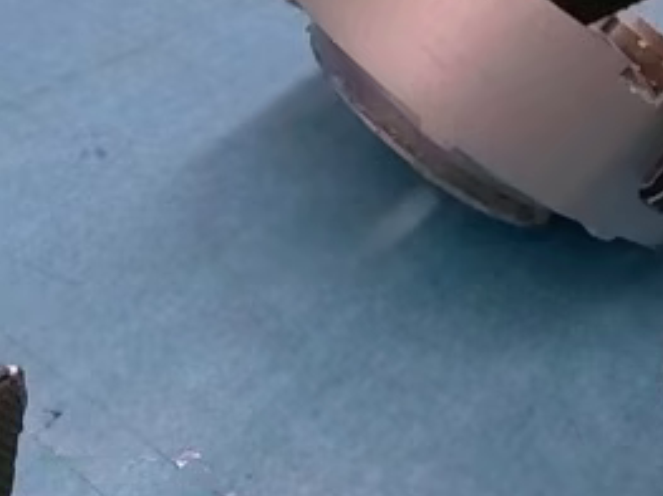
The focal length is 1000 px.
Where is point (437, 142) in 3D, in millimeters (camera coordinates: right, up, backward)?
(17, 16, -159)

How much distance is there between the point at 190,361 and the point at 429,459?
0.042 meters

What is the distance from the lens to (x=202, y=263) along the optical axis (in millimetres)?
178

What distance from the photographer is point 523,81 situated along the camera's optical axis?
15.4 centimetres

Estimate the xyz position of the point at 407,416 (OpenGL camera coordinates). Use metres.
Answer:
(0.012, -0.027, -0.155)

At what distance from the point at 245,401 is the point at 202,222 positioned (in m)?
0.043

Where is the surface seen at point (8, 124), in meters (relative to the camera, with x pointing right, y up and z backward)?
(-0.068, 0.026, -0.206)

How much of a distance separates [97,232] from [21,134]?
0.118ft

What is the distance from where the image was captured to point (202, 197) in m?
0.191

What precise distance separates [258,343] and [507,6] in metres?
0.066

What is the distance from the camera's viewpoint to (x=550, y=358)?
0.539 feet

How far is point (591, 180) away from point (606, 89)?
0.015m

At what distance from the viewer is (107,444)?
0.492 feet

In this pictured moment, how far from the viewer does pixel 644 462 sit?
0.491 ft

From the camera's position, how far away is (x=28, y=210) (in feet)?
0.614

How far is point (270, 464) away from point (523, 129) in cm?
6.4

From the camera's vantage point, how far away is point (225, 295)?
0.566 ft

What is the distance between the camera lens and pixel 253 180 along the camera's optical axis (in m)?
0.196
